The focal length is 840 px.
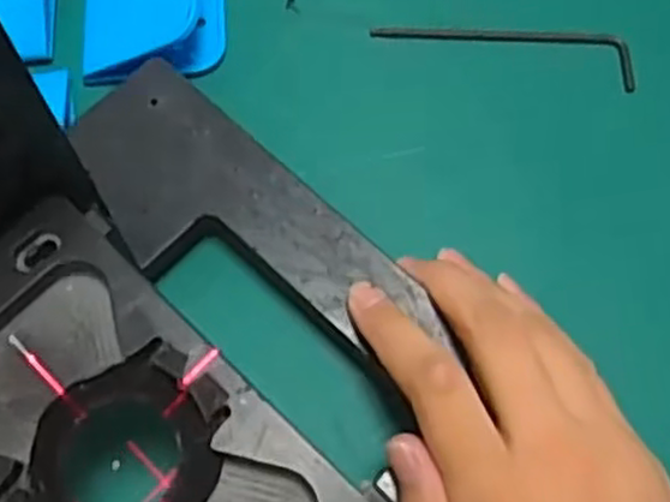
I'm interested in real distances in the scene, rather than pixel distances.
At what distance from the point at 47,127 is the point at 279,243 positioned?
3.62 inches

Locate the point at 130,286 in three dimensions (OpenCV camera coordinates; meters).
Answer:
(-0.054, 0.009, 0.225)

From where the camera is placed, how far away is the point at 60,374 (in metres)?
0.225

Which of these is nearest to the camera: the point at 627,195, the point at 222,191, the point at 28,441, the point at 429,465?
the point at 28,441

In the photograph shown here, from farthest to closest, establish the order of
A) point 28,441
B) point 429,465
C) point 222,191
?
point 222,191, point 429,465, point 28,441

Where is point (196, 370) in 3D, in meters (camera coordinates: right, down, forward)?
(-0.035, 0.030, 0.216)

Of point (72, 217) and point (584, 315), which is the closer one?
point (72, 217)

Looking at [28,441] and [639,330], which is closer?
[28,441]

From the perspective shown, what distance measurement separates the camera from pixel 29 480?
0.216 metres

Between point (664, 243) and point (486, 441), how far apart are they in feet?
0.854

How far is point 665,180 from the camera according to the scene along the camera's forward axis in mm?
448

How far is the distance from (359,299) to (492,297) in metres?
0.042

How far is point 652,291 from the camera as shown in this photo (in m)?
0.461

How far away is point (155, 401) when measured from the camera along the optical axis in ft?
0.732

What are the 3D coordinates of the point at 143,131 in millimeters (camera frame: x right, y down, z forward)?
(-68, -43, 297)

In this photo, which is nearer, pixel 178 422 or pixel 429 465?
pixel 178 422

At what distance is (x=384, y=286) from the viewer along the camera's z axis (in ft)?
0.915

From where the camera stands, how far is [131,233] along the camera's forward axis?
11.21 inches

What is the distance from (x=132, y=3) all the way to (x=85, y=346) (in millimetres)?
150

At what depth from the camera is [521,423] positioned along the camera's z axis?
0.810 ft

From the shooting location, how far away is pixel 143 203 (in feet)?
0.946

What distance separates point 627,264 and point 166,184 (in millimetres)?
286
